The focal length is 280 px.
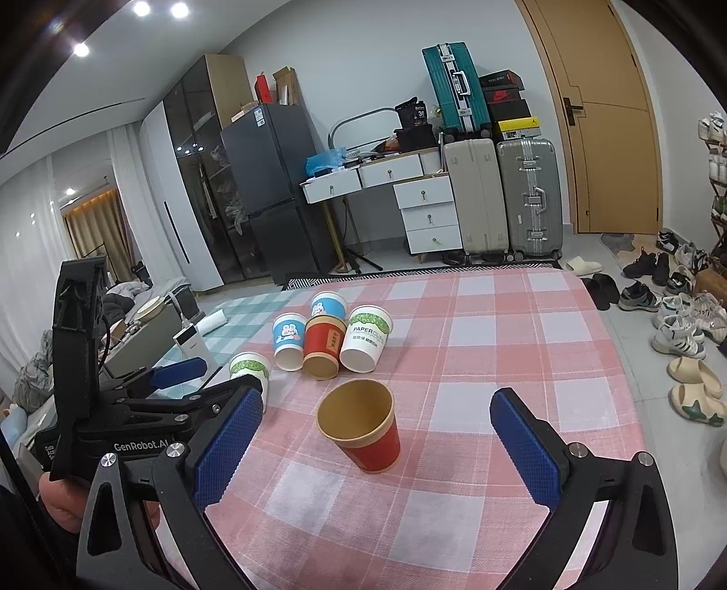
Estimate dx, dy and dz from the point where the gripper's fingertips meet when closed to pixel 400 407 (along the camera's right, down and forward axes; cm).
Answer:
(3.0, 7.8, 19.6)

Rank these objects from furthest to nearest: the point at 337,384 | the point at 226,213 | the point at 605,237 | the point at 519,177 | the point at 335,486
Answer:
the point at 226,213 → the point at 605,237 → the point at 519,177 → the point at 337,384 → the point at 335,486

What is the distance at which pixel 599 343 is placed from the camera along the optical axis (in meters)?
0.292

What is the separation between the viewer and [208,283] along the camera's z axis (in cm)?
265.0

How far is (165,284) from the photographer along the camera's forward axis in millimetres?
1486

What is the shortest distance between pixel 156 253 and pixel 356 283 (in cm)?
302.7

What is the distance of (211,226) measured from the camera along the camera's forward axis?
2.282 metres

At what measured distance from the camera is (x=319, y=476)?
265 mm

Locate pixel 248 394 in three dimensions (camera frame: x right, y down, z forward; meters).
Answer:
(-0.051, 0.033, 0.101)

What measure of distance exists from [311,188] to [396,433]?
1.822 meters

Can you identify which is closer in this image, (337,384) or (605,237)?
(337,384)

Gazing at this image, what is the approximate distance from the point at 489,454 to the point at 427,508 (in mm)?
81

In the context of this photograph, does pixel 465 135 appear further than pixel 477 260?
No

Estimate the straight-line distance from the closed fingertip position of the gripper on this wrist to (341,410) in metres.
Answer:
0.149

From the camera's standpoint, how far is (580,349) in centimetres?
29.9

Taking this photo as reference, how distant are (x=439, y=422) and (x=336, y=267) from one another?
1956 millimetres

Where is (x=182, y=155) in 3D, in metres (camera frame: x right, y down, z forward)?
(-1.917, -1.569, 1.947)

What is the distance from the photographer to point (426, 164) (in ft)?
4.821

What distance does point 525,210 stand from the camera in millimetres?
1351

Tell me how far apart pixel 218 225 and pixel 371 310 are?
250.3cm

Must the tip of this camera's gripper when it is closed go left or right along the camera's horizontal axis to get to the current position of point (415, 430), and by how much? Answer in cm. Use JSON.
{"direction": "right", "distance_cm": 4.5}

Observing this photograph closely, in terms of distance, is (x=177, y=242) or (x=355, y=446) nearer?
(x=355, y=446)

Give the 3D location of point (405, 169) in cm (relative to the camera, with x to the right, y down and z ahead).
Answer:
(18.1, -85.8, 149.6)

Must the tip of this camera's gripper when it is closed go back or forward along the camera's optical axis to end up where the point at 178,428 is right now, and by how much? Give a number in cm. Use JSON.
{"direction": "back", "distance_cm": 3.1}

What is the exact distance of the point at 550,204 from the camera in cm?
127.0

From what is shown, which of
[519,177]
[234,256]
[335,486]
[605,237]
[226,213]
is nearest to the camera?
[335,486]

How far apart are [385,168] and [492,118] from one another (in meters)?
0.747
